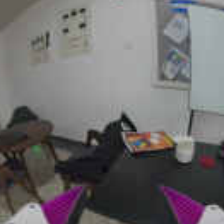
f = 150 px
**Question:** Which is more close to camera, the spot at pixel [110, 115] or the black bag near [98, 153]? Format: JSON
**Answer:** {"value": "black bag near [98, 153]"}

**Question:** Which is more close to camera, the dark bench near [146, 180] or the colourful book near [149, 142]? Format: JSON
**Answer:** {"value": "dark bench"}

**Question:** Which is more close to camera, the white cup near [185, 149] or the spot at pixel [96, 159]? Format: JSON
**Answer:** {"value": "white cup near [185, 149]"}

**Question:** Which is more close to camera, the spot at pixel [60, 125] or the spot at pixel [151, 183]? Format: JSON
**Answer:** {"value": "spot at pixel [151, 183]"}

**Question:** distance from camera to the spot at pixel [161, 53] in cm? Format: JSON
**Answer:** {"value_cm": 137.6}

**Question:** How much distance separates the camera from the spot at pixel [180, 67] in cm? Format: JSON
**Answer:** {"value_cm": 133.6}

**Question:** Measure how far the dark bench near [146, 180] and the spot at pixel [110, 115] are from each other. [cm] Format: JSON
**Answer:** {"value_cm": 135.9}

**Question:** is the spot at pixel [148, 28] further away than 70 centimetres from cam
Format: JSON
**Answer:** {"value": true}

